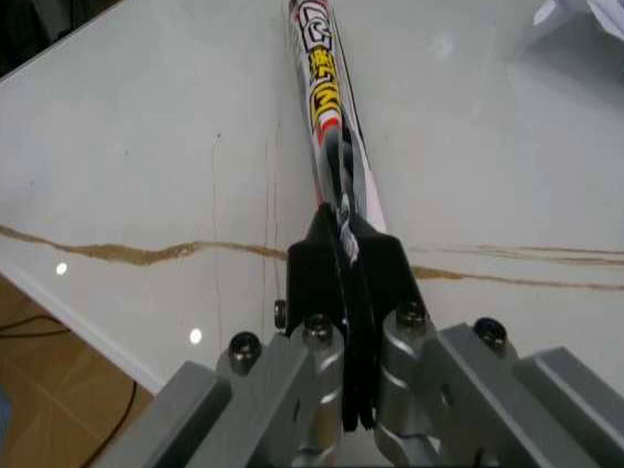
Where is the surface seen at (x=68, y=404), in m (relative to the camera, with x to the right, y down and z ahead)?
(-0.634, 0.333, 0.911)

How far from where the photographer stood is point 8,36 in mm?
1354

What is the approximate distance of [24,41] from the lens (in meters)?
1.409

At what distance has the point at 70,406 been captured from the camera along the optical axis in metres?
0.909

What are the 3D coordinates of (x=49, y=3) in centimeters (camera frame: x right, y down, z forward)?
(-99.5, -65.4, 130.0)

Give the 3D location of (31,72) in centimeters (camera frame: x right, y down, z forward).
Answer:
(-20.2, -8.7, 24.8)

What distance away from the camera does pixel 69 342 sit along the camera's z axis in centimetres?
100.4

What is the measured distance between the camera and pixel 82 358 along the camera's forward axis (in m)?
0.977

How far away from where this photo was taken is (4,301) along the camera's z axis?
108.8cm

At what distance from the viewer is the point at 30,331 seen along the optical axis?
1.028 meters

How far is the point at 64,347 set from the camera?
99.8cm

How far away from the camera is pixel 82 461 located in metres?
0.833
